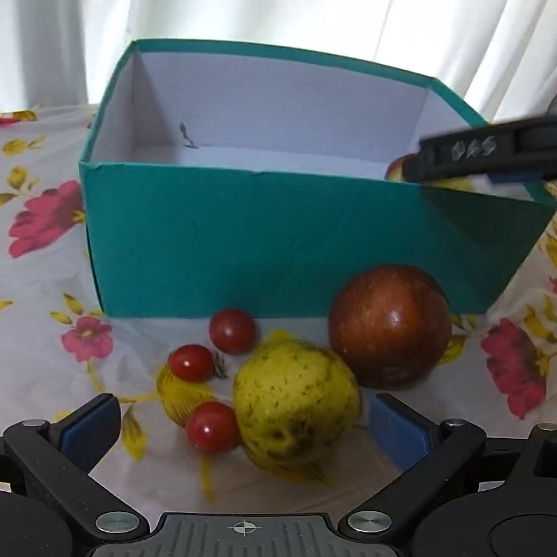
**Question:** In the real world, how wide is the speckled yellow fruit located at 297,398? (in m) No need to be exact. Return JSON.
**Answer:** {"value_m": 0.06}

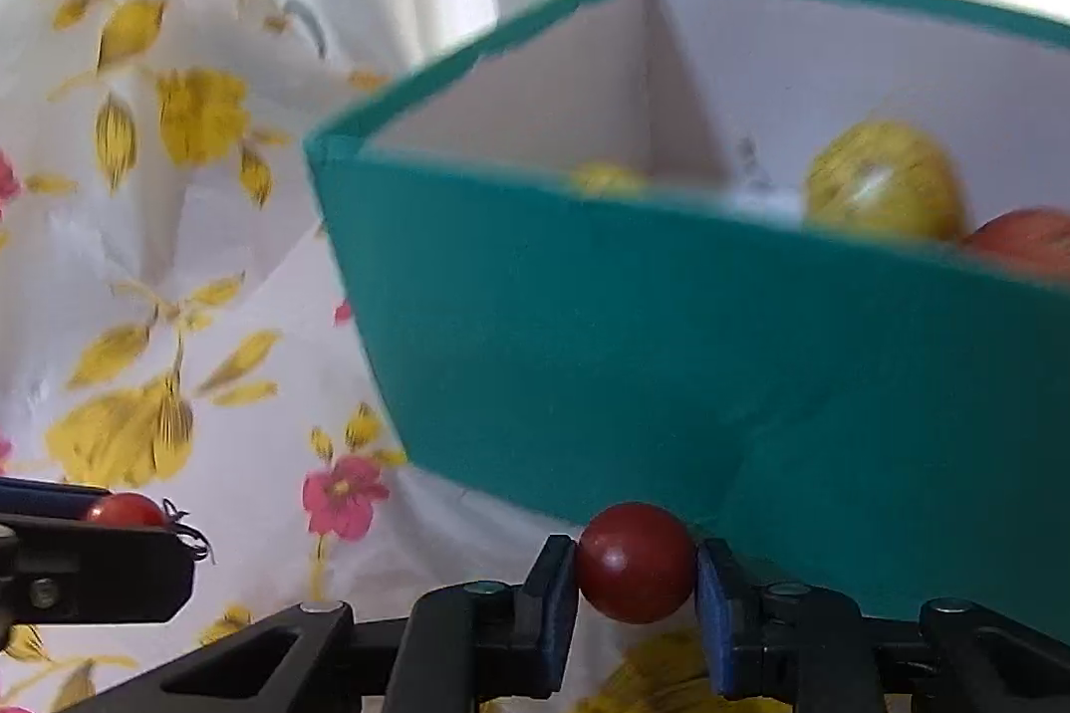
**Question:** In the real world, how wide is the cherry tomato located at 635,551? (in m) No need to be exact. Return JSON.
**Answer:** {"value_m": 0.02}

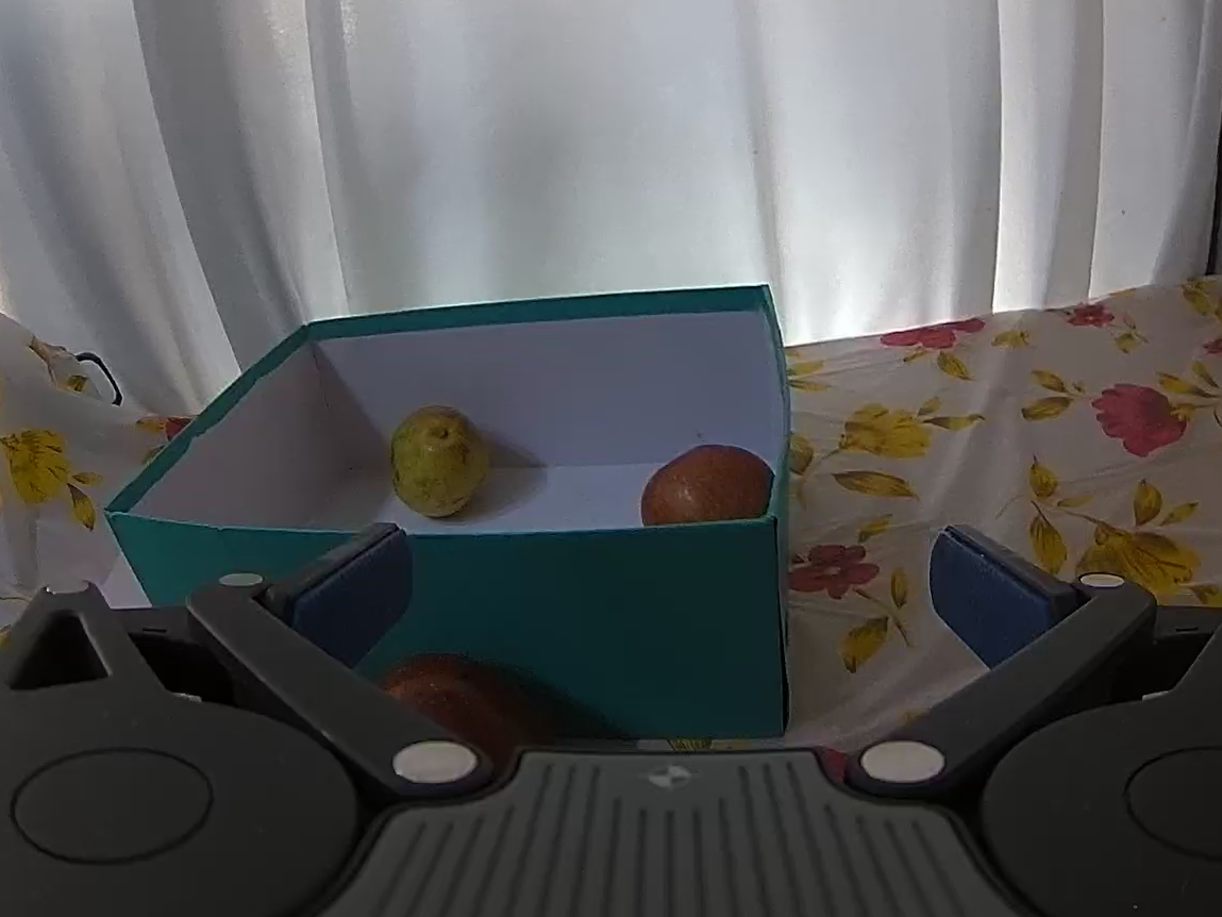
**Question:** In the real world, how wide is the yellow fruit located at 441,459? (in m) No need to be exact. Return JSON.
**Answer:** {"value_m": 0.06}

